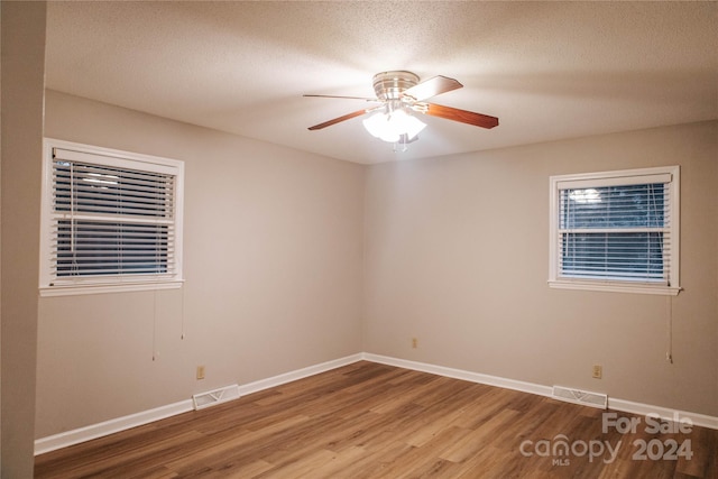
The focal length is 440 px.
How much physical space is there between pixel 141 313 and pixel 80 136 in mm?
1448

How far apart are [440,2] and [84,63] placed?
2127mm

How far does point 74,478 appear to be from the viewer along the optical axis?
2.73 m

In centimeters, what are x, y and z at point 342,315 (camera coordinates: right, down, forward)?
(-21, 97, 559)

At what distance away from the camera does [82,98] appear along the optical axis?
3.27 m

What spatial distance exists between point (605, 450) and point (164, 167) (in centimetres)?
413

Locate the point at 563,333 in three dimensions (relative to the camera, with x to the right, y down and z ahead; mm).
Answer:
(2029, 934, 4367)

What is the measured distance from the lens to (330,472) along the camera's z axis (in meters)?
2.87

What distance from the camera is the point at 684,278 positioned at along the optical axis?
3.78m

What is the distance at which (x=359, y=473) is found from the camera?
286 cm

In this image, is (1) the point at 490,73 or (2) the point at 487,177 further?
(2) the point at 487,177

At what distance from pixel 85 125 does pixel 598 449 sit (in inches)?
177

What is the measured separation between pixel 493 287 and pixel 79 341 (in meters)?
3.88

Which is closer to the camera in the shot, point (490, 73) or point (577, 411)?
point (490, 73)

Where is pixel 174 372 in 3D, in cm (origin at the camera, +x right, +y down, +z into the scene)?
(-161, 116, 384)

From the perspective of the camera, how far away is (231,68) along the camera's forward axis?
2703 mm

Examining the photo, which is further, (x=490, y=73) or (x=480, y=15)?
(x=490, y=73)

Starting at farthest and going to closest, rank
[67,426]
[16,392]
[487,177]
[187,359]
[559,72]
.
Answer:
[487,177], [187,359], [67,426], [559,72], [16,392]

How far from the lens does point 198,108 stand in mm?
3496

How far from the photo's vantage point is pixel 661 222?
3.95 m

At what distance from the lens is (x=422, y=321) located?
5.36 meters

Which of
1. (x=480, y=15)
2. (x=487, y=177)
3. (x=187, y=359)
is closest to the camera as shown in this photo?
(x=480, y=15)

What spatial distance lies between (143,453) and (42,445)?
2.26 ft
